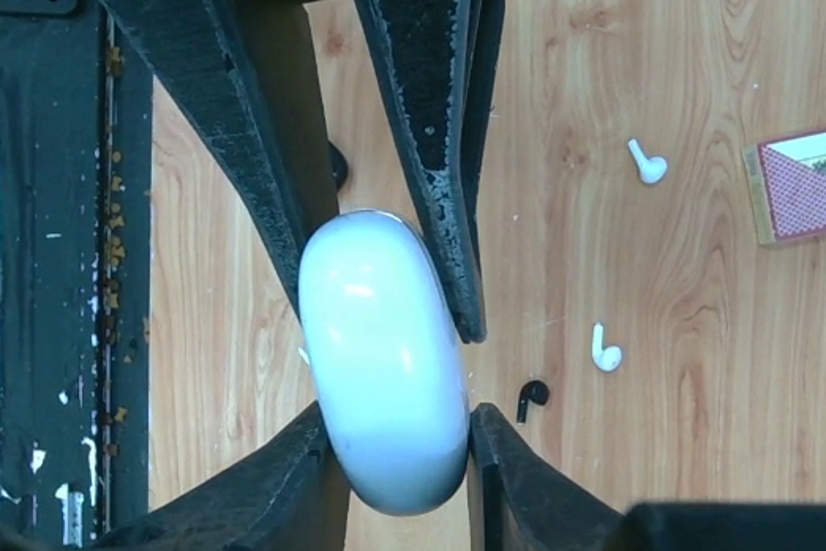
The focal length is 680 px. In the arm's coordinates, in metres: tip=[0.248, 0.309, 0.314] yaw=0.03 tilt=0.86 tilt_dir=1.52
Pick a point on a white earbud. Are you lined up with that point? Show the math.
White earbud: at (607, 357)
Where the gripper would land if lowered vertically: (408, 412)
Error right in the image ≈ 0.144 m
Error up in the image ≈ -0.007 m, after correcting for the viewing angle (in raw pixels, the point is above the landing spot)
Image right, in the arm's axes = (cos(yaw), sin(yaw)) = (cos(0.03), sin(0.03)) = (1.000, 0.030)
Image up, in the arm's axes = (-sin(yaw), cos(yaw)) = (-0.030, 1.000)
Move = error right × image right + error up × image up = 0.144 × (1.000, 0.030) + (-0.007) × (-0.030, 1.000) = (0.144, -0.003) m
Goal = tip + move = (0.248, 0.309) + (0.144, -0.003) = (0.392, 0.306) m
Length of the move = √(0.144² + (-0.003)²) = 0.144 m
Lined up (within 0.02 m)? 0.144 ≥ 0.02, so no
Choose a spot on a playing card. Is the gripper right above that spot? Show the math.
Playing card: at (825, 176)
Where the gripper would land if lowered vertically: (408, 412)
Error right in the image ≈ 0.281 m
Error up in the image ≈ 0.110 m
Image right, in the arm's axes = (cos(yaw), sin(yaw)) = (cos(0.03), sin(0.03)) = (1.000, 0.030)
Image up, in the arm's axes = (-sin(yaw), cos(yaw)) = (-0.030, 1.000)
Move = error right × image right + error up × image up = 0.281 × (1.000, 0.030) + 0.110 × (-0.030, 1.000) = (0.278, 0.118) m
Goal = tip + move = (0.248, 0.309) + (0.278, 0.118) = (0.526, 0.427) m
Length of the move = √(0.278² + 0.118²) = 0.302 m
Lined up (within 0.02 m)? 0.302 ≥ 0.02, so no
